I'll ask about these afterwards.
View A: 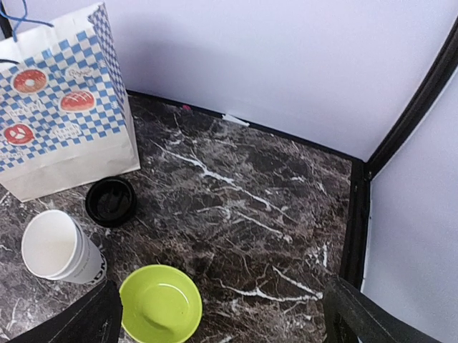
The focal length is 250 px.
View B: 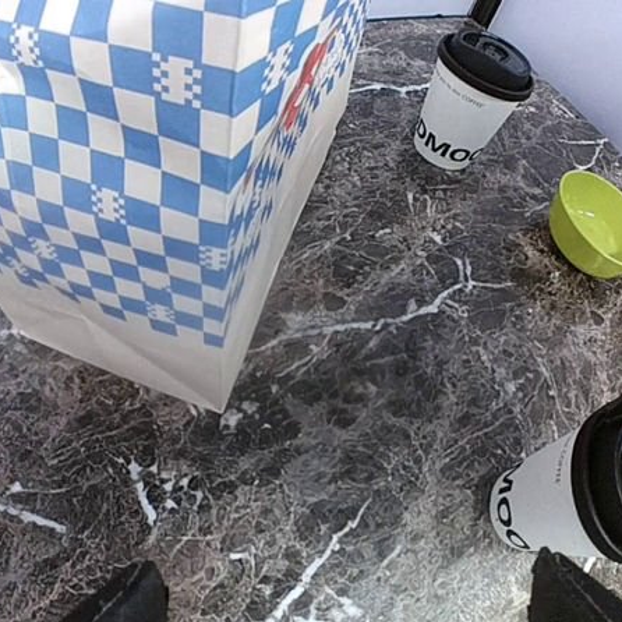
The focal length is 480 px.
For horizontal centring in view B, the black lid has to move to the left.
